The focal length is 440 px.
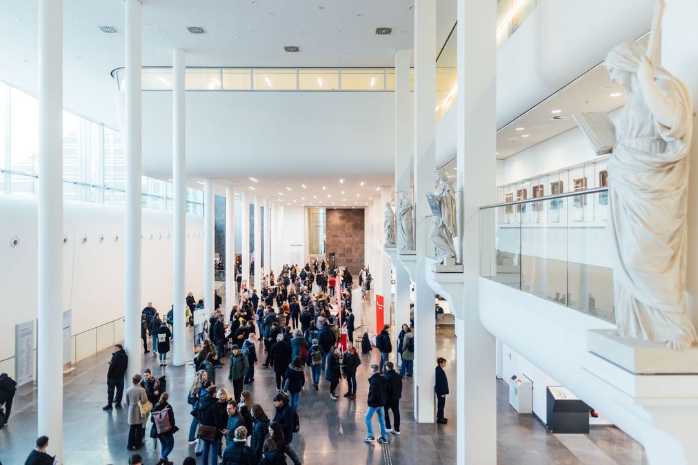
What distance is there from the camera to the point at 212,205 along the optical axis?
766 inches

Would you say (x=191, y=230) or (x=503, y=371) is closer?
(x=503, y=371)

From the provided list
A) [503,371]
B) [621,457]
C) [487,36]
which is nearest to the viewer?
[487,36]

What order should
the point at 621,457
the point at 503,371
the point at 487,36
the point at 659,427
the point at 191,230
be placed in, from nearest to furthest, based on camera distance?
1. the point at 659,427
2. the point at 487,36
3. the point at 621,457
4. the point at 503,371
5. the point at 191,230

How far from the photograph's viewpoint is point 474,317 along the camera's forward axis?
5.83m

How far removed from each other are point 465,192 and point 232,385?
8.41m

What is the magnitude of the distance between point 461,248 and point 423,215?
4039 mm

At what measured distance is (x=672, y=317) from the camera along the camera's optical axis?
2244mm

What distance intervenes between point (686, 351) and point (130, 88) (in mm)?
10840

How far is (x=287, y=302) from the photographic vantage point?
64.8ft

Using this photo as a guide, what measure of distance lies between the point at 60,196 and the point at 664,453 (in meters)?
8.36

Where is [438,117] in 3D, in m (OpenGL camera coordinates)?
(3.06, 3.94, -15.03)

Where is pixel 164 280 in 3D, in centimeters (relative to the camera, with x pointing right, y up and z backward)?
(-889, -229, -2114)

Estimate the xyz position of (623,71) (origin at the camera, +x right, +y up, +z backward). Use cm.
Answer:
(152, 89, -243)

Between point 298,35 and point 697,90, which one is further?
point 298,35

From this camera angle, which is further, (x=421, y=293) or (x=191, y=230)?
(x=191, y=230)

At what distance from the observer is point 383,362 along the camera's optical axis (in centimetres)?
1301

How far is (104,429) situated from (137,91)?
7.22 m

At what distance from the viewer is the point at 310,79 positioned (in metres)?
16.1

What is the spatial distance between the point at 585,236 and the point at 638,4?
107 inches

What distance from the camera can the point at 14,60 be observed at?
44.0 ft

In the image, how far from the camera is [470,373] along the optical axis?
583cm

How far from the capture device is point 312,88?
52.8 feet
